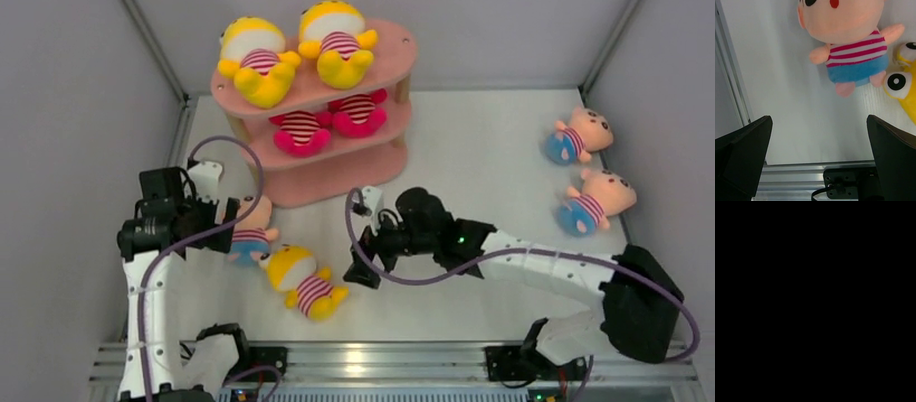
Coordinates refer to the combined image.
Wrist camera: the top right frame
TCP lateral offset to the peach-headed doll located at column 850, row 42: Right by 0.040 m
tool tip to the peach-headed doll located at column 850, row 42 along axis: 0.114 m
